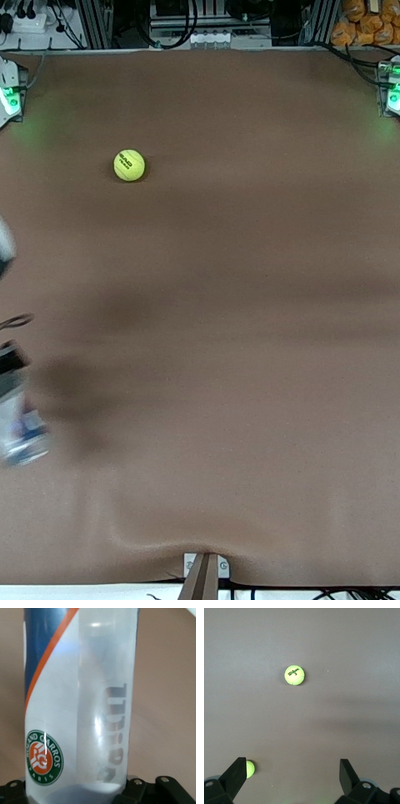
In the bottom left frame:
| the tennis can at pixel column 80, row 701 distance from viewpoint | 8.6 centimeters |
| hand lateral shift for the tennis can at pixel column 80, row 701 | right by 0.5 centimeters |
| EE vertical move in image to aim at the tennis can at pixel column 80, row 701 | up |
